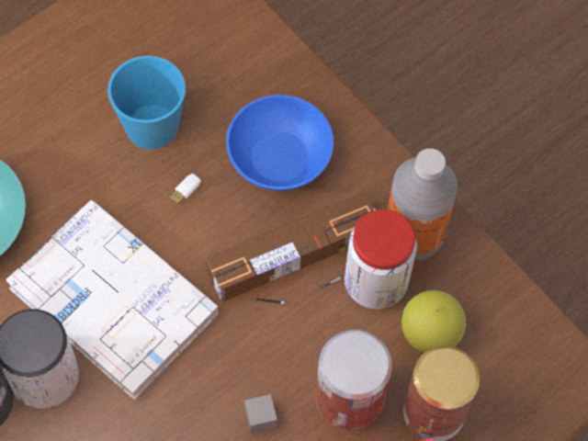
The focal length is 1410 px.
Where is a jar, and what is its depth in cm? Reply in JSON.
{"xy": [380, 258], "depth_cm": 145.9}
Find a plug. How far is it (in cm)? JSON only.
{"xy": [186, 188], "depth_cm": 161.4}
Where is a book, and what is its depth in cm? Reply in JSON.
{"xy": [114, 298], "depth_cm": 153.7}
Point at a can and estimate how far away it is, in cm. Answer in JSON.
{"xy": [38, 358], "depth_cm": 141.5}
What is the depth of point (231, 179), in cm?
163.0
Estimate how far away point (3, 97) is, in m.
1.671
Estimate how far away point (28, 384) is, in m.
1.431
